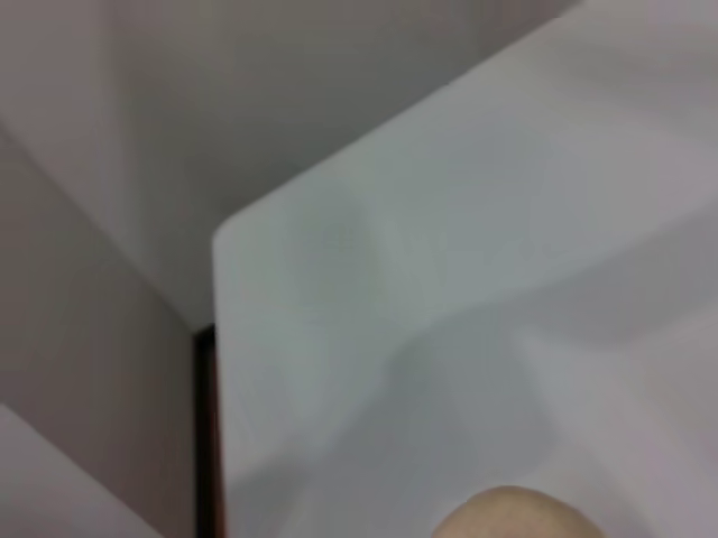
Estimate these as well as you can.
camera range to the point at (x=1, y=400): 83.2 cm.
